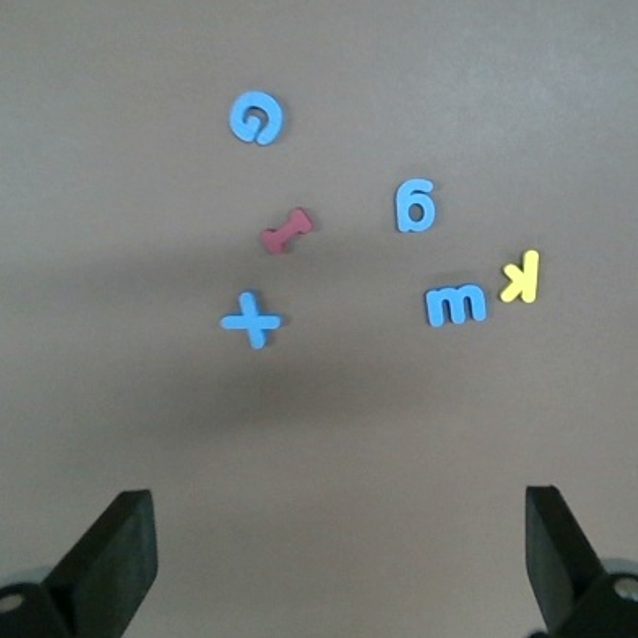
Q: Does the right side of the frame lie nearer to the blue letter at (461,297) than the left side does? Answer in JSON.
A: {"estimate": "yes"}
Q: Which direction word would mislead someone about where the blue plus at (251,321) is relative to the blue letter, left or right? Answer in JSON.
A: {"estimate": "right"}
